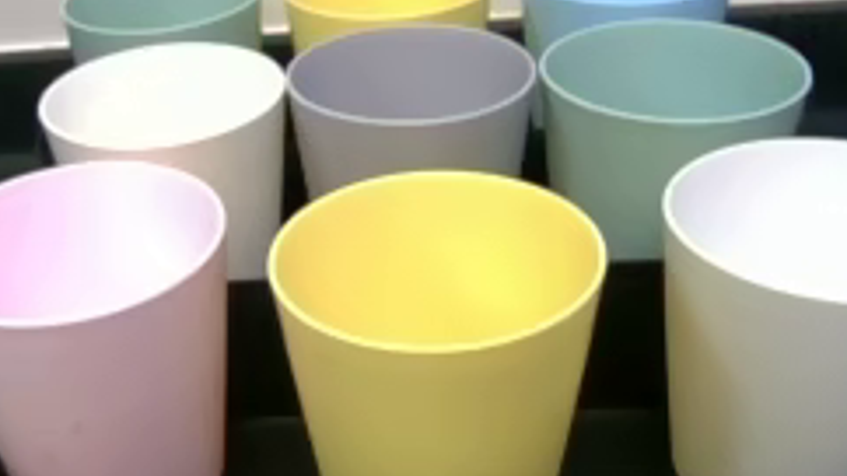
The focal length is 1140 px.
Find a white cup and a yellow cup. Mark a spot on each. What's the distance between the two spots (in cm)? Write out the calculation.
White cup: pixel (845, 253), depth ≈ 28.2 cm
Yellow cup: pixel (439, 267), depth ≈ 28.9 cm
Offset across the image ≈ 10.1 cm
Depth offset = 28.9 - 28.2 = 0.7 cm
Straight-line distance = √(offset across the image² + depth offset²) = √(10.1² + 0.7²) = 10.1 cm
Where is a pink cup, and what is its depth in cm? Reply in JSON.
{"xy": [75, 257], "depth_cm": 29.5}
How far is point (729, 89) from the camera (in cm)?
34.6
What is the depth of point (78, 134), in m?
0.362
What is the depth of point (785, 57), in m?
0.327
